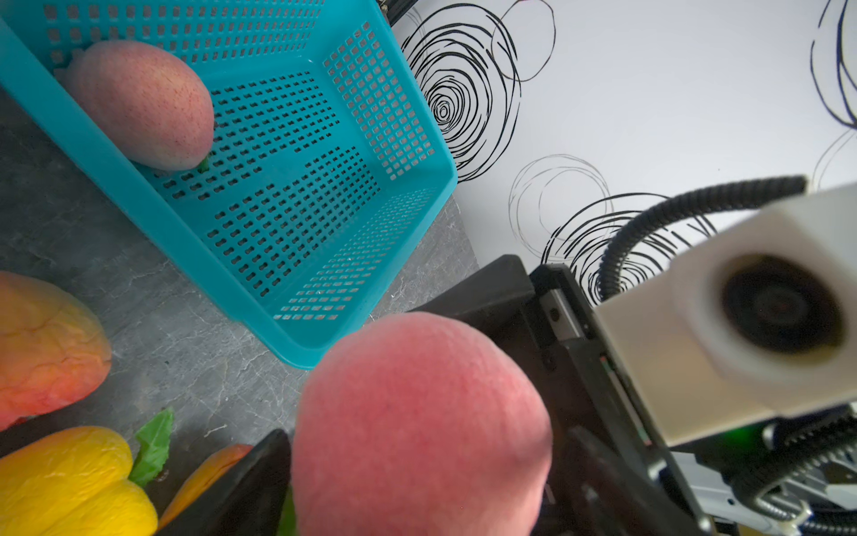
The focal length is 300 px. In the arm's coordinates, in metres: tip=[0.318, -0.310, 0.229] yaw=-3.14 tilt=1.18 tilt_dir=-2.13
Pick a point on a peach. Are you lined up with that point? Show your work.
Peach: pixel (421, 453)
Going straight down, the gripper lands at: (186, 427)
Error right in the image ≈ -0.026 m (measured in the arm's xy plane; from this camera angle, the point appears right of the landing spot)
Error up in the image ≈ 0.000 m
Image right, in the arm's axes = (cos(yaw), sin(yaw)) = (cos(-3.14), sin(-3.14)) = (-1.000, -0.002)
Image up, in the arm's axes = (-sin(yaw), cos(yaw)) = (0.002, -1.000)
Move = error right × image right + error up × image up = -0.026 × (-1.000, -0.002) + 0.000 × (0.002, -1.000) = (0.026, 0.000) m
Target = tip + move = (0.318, -0.310) + (0.026, 0.000) = (0.344, -0.310) m
Length of the move = √(0.026² + 0.000²) = 0.026 m
Lined up (within 0.02 m)? 0.026 ≥ 0.02, so no
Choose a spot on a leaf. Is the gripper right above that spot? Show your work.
Leaf: pixel (153, 436)
Going straight down, the gripper lands at: (186, 427)
Error right in the image ≈ -0.030 m
Error up in the image ≈ -0.002 m
Image right, in the arm's axes = (cos(yaw), sin(yaw)) = (cos(-3.14), sin(-3.14)) = (-1.000, -0.002)
Image up, in the arm's axes = (-sin(yaw), cos(yaw)) = (0.002, -1.000)
Move = error right × image right + error up × image up = -0.030 × (-1.000, -0.002) + (-0.002) × (0.002, -1.000) = (0.030, 0.002) m
Target = tip + move = (0.318, -0.310) + (0.030, 0.002) = (0.348, -0.308) m
Length of the move = √(0.030² + 0.002²) = 0.030 m
Lined up (within 0.02 m)? 0.030 ≥ 0.02, so no
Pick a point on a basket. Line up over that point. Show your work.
Basket: pixel (293, 231)
Going straight down, the gripper lands at: (186, 427)
Error right in the image ≈ 0.046 m
Error up in the image ≈ 0.175 m
Image right, in the arm's axes = (cos(yaw), sin(yaw)) = (cos(-3.14), sin(-3.14)) = (-1.000, -0.002)
Image up, in the arm's axes = (-sin(yaw), cos(yaw)) = (0.002, -1.000)
Move = error right × image right + error up × image up = 0.046 × (-1.000, -0.002) + 0.175 × (0.002, -1.000) = (-0.046, -0.175) m
Target = tip + move = (0.318, -0.310) + (-0.046, -0.175) = (0.272, -0.485) m
Length of the move = √((-0.046)² + (-0.175)²) = 0.181 m
Lined up already (within 0.02 m)? 0.181 ≥ 0.02, so no
